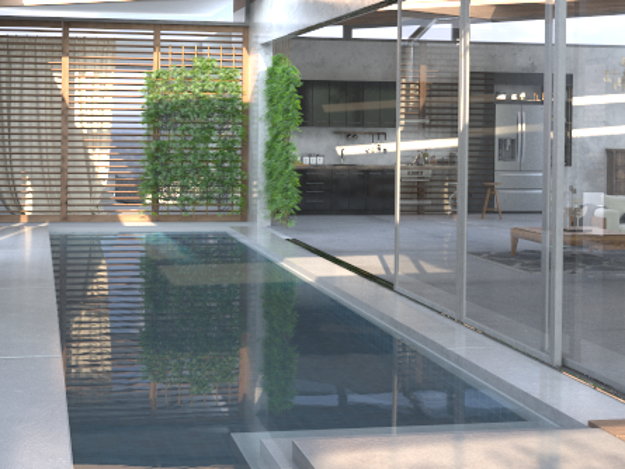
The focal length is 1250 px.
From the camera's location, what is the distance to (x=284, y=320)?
10224mm

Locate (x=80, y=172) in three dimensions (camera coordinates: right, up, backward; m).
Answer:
(-3.57, 0.96, -19.11)

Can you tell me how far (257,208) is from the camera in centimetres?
1879

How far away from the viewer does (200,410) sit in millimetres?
7022

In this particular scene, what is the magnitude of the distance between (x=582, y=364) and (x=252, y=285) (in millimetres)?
5019

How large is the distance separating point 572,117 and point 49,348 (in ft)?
12.4

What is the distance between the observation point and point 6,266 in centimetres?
1307

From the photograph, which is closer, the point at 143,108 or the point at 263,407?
the point at 263,407

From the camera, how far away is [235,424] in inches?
264

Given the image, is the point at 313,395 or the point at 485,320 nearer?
the point at 313,395

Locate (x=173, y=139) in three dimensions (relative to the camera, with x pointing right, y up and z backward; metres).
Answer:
(-2.15, 1.47, -19.15)

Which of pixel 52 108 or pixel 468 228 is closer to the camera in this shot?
pixel 468 228

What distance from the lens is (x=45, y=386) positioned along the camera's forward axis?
7214 mm

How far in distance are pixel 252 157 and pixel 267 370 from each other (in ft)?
37.0

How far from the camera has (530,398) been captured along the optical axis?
7.30 meters

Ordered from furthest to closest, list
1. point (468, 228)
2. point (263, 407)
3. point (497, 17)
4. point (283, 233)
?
1. point (283, 233)
2. point (468, 228)
3. point (497, 17)
4. point (263, 407)

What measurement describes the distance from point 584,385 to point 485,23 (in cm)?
300

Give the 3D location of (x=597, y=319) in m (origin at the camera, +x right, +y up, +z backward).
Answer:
(1.74, -0.51, -7.68)

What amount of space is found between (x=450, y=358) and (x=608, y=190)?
1.83m

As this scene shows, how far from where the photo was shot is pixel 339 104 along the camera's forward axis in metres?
21.2

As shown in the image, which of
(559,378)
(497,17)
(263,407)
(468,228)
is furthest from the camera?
(468,228)

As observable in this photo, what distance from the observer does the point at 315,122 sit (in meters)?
21.2

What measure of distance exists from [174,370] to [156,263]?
20.2 feet
